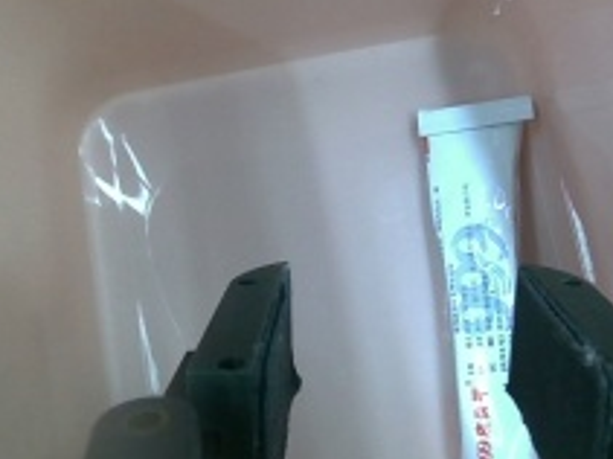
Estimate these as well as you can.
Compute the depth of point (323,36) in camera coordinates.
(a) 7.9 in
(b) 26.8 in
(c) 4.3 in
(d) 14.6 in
a
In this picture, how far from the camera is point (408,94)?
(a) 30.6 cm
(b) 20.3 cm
b
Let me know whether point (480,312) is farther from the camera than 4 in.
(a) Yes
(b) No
a
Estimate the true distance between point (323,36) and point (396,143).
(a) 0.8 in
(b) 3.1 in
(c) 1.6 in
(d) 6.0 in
c
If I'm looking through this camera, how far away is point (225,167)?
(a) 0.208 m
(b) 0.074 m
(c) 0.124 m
a
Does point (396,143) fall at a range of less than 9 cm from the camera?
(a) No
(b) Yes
a
